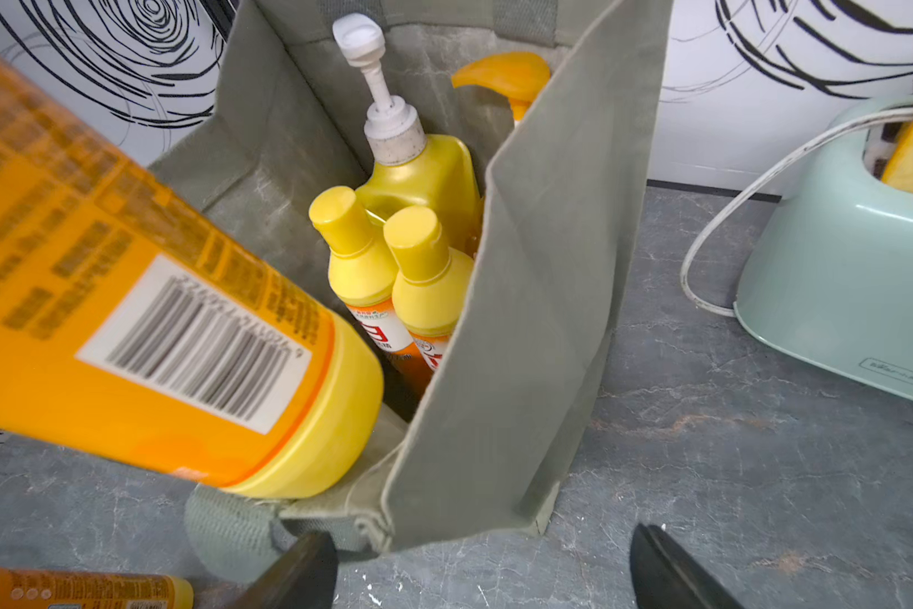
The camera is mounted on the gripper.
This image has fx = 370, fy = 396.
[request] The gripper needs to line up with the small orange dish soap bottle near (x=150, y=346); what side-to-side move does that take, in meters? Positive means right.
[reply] -0.070
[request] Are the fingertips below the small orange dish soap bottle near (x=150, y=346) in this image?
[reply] yes
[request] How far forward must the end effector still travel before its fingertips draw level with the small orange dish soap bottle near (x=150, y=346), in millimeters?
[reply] 5
